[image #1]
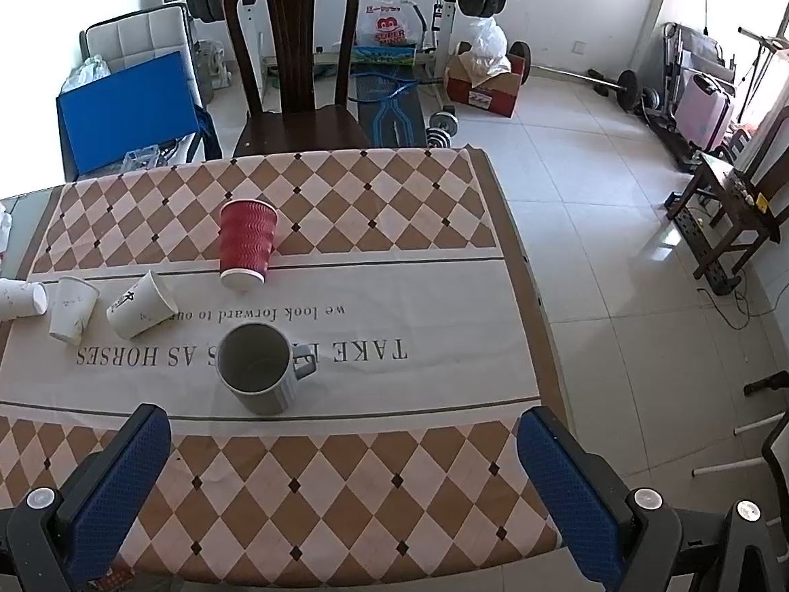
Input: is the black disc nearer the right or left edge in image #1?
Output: right
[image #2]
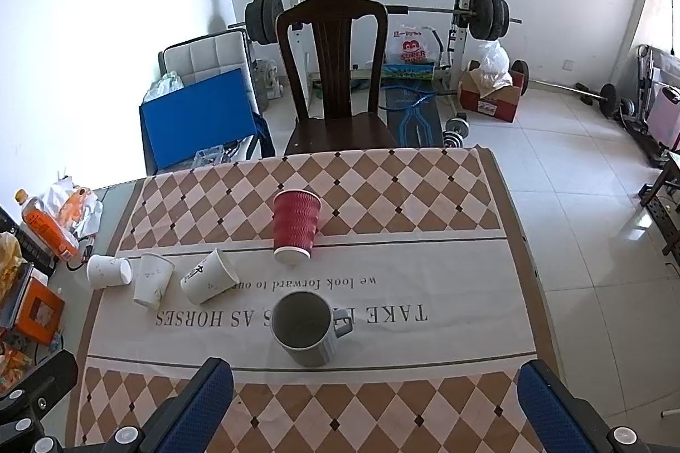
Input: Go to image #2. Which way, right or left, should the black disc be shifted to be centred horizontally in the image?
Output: left
